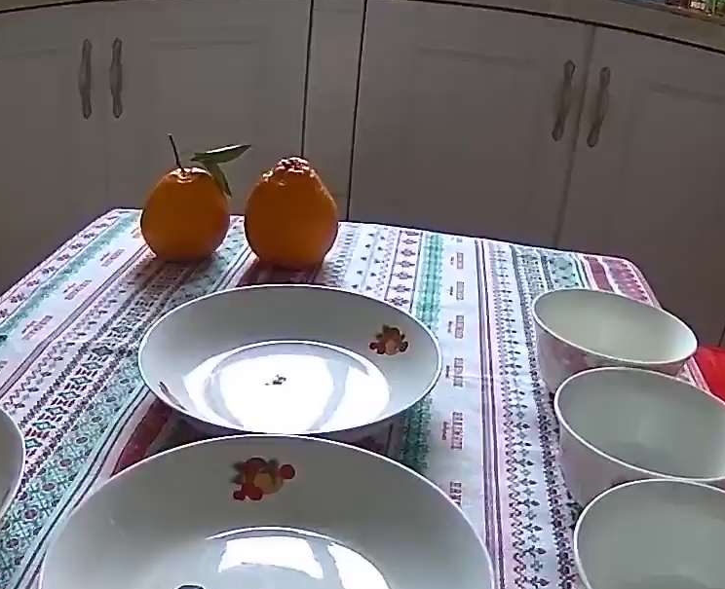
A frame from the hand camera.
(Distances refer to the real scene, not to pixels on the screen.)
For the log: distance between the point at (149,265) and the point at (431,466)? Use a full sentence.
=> The point at (149,265) and the point at (431,466) sit about 35.3 centimetres from each other.
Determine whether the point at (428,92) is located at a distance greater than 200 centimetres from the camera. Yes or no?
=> No.
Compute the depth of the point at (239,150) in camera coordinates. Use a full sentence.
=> Looking through the camera, the point at (239,150) is about 61.1 centimetres away.
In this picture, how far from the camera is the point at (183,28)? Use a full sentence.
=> Relative to the camera, the point at (183,28) sits at a depth of 118.6 centimetres.
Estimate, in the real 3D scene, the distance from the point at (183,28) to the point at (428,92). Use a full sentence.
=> The 3D distance between the point at (183,28) and the point at (428,92) comes to 43.8 centimetres.
